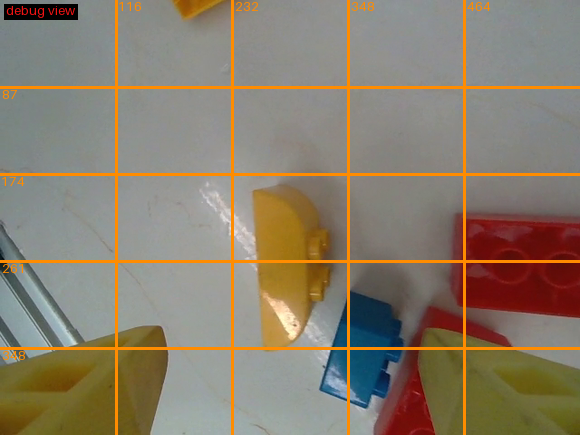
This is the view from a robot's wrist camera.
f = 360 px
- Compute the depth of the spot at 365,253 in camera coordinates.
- 155 millimeters
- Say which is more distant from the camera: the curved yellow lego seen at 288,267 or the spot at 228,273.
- The spot at 228,273
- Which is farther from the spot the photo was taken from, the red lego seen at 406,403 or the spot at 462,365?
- The red lego seen at 406,403
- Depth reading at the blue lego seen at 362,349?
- 130 millimeters
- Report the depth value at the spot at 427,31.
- 137 millimeters
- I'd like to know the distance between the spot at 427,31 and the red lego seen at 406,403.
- 145 millimeters
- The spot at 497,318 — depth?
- 145 millimeters
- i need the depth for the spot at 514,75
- 132 millimeters
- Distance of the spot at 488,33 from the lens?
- 132 millimeters
